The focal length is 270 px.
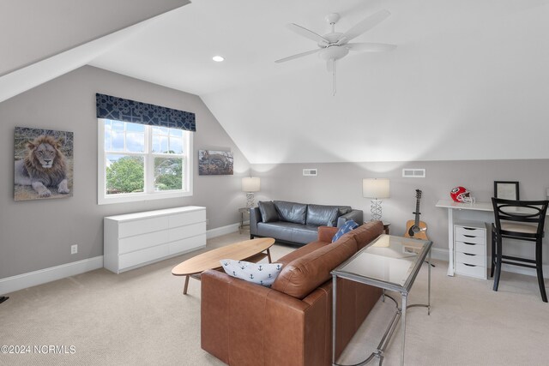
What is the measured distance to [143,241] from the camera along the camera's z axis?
3.87 m

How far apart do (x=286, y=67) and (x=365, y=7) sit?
152cm

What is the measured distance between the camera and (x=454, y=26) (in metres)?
2.64

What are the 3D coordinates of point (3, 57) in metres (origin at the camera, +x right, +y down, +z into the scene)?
(-1.48, -0.69, 1.46)

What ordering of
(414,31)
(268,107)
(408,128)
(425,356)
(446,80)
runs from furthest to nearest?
(268,107), (408,128), (446,80), (414,31), (425,356)

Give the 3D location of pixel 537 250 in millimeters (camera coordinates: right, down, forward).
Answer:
(2900, 748, 2943)

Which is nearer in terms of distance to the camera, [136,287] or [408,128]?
[136,287]

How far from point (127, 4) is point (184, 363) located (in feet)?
8.90

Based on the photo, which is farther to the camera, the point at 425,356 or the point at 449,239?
the point at 449,239

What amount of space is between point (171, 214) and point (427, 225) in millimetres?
4138

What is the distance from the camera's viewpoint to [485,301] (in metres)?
2.88

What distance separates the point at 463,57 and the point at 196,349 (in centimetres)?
393

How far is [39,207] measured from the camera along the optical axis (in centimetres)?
332

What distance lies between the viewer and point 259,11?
7.95 feet

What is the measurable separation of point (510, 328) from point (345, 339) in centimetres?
162

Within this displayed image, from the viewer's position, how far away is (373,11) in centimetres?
241

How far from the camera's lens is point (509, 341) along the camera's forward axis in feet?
7.28

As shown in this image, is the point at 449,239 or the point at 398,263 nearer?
the point at 398,263

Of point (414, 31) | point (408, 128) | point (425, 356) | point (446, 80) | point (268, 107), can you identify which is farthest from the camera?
point (268, 107)

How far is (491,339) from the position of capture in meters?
2.24

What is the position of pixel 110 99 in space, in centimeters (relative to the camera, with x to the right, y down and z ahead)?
(-240, -123, 390)

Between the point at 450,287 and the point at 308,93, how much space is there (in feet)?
10.7

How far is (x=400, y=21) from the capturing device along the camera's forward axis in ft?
8.40
